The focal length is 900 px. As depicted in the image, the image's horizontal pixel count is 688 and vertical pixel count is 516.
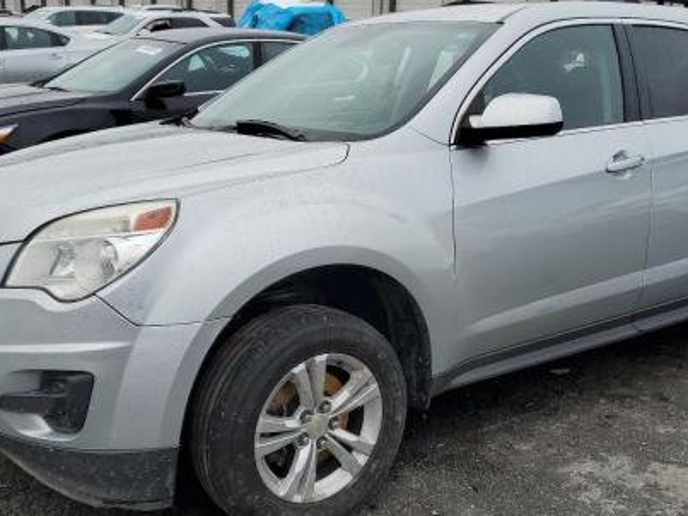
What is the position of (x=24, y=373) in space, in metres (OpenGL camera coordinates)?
(-0.90, -0.33, -2.57)

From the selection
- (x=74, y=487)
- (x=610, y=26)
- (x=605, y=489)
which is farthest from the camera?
(x=610, y=26)

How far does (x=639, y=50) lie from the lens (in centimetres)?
394

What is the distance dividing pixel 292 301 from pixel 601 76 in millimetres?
1747

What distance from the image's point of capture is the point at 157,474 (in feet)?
8.60

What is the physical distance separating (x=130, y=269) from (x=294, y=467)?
33.0 inches

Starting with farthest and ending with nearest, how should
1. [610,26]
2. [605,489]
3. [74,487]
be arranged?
[610,26] > [605,489] > [74,487]

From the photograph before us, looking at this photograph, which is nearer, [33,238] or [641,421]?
[33,238]

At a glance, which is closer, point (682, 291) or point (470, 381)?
point (470, 381)

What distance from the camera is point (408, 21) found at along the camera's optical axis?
157 inches

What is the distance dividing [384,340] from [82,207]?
3.44 ft

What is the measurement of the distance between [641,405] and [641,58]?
1.56 meters

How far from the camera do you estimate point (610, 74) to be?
3.81 m

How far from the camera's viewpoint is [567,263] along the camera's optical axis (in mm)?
3497

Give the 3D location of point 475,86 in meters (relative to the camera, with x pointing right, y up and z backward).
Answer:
(0.49, 0.63, -3.32)

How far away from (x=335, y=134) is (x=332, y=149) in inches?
9.2

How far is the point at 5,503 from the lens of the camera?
3.14 metres

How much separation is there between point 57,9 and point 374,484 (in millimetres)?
19028

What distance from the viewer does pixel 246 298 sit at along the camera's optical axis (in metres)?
2.66

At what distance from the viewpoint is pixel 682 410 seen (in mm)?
3991

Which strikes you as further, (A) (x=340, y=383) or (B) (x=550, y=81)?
(B) (x=550, y=81)

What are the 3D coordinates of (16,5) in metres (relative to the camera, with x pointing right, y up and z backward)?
(-16.94, 13.02, -47.36)

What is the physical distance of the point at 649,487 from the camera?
328 centimetres
